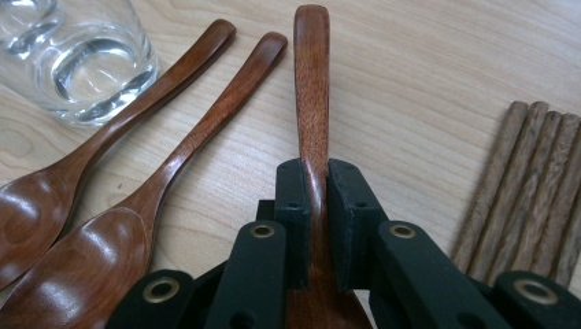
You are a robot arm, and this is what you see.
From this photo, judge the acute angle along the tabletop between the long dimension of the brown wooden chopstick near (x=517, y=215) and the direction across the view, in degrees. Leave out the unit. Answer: 57
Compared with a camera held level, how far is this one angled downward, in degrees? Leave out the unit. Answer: 66
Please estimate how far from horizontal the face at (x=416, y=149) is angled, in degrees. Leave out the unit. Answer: 0
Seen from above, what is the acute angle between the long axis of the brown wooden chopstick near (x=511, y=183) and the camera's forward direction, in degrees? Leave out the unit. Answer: 36
